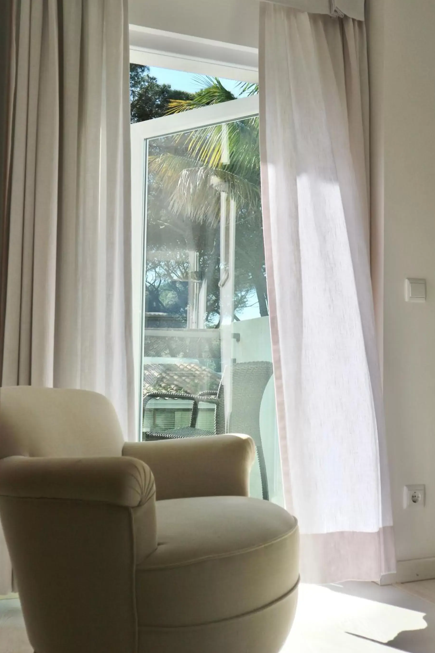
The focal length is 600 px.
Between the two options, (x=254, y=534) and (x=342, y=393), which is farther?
(x=342, y=393)

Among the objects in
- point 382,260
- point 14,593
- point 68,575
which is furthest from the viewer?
point 382,260

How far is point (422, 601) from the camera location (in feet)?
7.73

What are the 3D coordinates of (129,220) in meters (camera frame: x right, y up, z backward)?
(-0.35, 0.42, -2.42)

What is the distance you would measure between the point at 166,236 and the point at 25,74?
931 millimetres

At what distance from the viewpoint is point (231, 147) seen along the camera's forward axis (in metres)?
2.96

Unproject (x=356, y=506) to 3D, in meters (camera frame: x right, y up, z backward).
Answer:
(0.58, -0.75, -2.49)

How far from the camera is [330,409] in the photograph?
2.52 meters

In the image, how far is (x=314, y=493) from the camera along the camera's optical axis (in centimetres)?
247

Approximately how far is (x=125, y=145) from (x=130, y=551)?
165cm

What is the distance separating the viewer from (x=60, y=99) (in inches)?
93.7

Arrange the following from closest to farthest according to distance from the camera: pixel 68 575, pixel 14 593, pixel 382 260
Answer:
pixel 68 575 < pixel 14 593 < pixel 382 260

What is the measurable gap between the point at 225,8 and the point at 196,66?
30 cm

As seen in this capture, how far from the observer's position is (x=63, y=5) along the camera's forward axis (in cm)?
237

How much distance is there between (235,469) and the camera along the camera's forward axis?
6.54 feet

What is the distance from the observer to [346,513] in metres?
2.48

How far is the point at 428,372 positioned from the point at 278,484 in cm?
89

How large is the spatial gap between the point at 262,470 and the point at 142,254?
119cm

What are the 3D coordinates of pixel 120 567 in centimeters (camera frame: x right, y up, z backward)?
(-22, -54, -135)

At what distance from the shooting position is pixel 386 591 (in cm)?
248

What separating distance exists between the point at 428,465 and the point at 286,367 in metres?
0.82

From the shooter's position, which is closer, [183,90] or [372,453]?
[372,453]

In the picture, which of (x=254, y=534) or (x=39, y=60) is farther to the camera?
(x=39, y=60)
